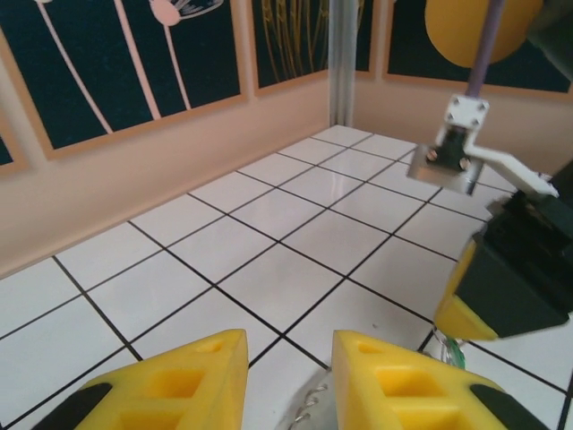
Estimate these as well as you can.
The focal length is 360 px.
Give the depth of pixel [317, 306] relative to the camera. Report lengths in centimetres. around 34.8 centimetres
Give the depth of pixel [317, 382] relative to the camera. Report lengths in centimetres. around 28.2 centimetres
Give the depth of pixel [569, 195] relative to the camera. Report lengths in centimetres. around 18.9 centimetres
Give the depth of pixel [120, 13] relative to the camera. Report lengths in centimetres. around 43.9 centimetres
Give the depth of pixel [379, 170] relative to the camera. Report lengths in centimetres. around 59.0 centimetres
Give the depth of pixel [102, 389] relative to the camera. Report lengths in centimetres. around 6.3 centimetres
